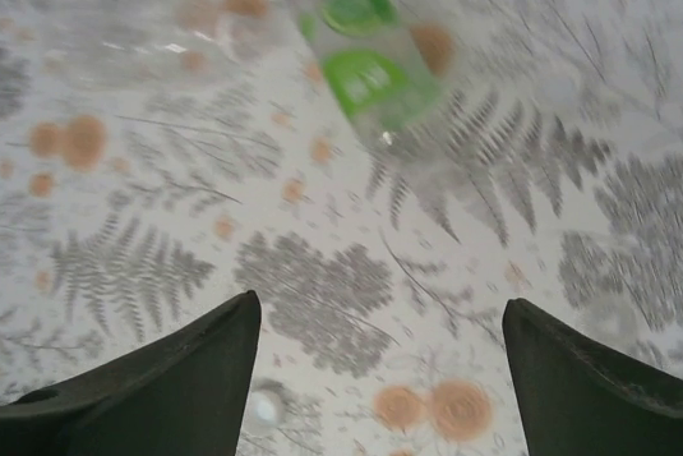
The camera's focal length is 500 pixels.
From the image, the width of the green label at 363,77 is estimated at 3.8cm.
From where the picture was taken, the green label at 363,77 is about 28.8cm away.
